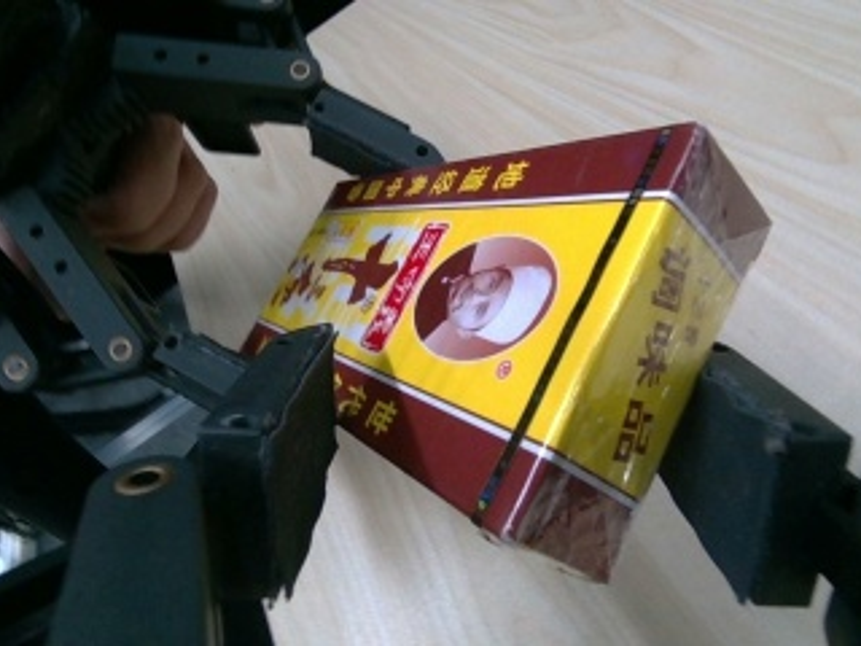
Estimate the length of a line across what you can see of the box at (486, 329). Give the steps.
Real size ~ 5.2 cm
Opposite edges: (417, 479), (574, 143)
Size in the image = sqrt((574 - 417)**2 + (479 - 143)**2) = 371 px
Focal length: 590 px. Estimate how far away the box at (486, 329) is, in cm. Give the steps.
Distance = focal length * real size / size in the image = 590 * 5.2 / 371 = 8.3 cm
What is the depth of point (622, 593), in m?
0.150
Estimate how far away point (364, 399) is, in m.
0.094
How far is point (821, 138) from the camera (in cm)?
19.9
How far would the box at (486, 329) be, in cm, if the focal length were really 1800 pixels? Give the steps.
Distance = focal length * real size / size in the image = 1800 * 5.2 / 371 = 25.2 cm
